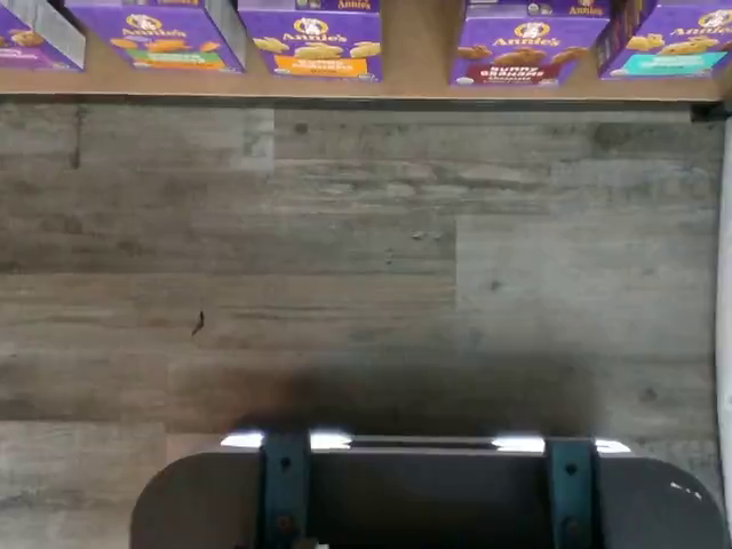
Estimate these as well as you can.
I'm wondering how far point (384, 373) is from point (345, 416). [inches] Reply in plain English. Measured point to point, point (345, 416) and point (384, 373) are 3.1 in apart.
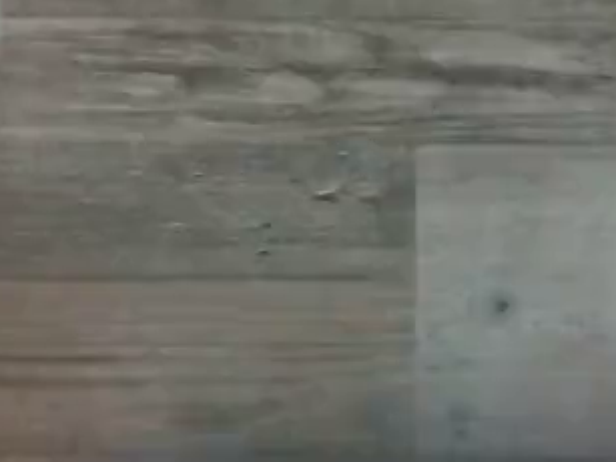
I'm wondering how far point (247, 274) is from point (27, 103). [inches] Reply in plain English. Measured point to point, point (27, 103) and point (247, 274) are 6.5 in apart.
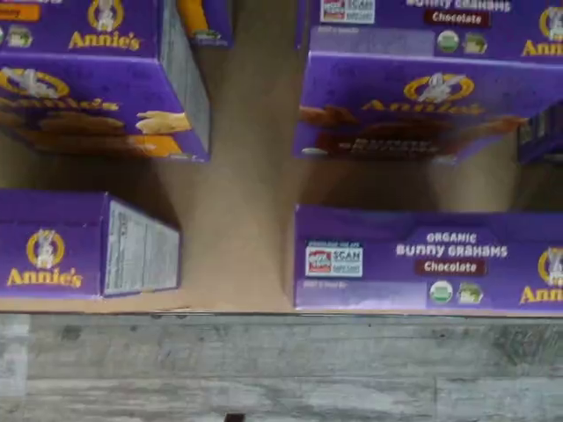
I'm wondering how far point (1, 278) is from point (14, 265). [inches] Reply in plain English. Measured point to point, point (14, 265) and point (1, 278) are 0.3 in apart.
